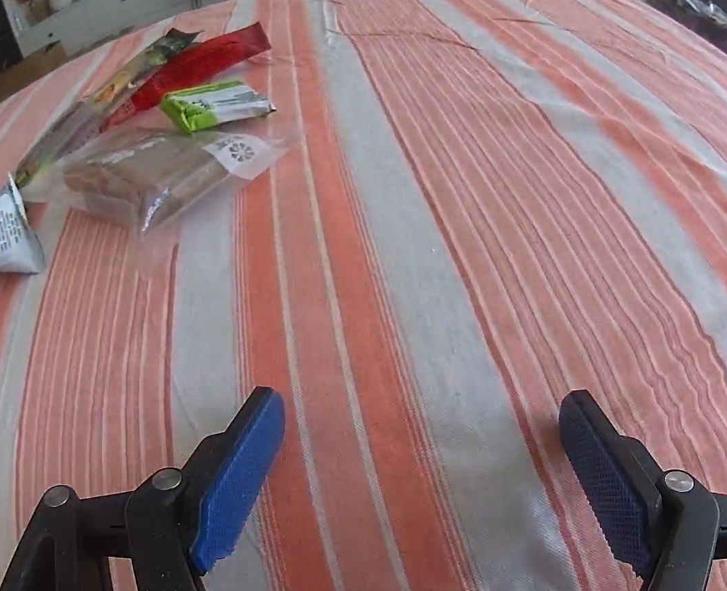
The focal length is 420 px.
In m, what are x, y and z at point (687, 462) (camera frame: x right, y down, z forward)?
(0.097, 0.054, 0.094)

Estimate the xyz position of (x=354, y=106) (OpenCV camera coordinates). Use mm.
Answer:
(-7, -102, 213)

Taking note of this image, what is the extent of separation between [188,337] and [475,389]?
0.326 ft

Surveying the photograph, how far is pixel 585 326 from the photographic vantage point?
4.97 inches

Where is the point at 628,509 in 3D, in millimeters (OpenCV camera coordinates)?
(50, 43, 62)

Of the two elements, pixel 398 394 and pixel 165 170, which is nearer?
pixel 398 394

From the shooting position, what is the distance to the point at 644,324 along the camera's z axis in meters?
0.123

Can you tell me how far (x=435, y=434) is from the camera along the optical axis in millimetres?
114

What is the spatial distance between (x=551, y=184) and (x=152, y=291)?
0.569 ft

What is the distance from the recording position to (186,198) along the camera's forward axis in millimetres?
162

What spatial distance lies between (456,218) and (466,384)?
2.68 inches

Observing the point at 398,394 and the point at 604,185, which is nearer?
the point at 398,394

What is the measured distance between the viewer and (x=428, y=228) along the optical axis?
6.21 inches

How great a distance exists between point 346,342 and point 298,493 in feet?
0.163

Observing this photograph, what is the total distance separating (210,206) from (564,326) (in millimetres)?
154

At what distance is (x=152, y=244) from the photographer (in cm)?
17.1

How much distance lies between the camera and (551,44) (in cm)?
25.6

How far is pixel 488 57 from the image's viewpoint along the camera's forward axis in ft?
0.790

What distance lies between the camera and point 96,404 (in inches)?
5.08

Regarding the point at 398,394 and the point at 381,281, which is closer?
the point at 398,394

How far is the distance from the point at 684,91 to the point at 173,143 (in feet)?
1.095

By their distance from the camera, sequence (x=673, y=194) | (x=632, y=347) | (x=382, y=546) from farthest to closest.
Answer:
(x=673, y=194) → (x=632, y=347) → (x=382, y=546)

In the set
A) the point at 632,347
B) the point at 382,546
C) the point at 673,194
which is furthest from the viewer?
the point at 673,194
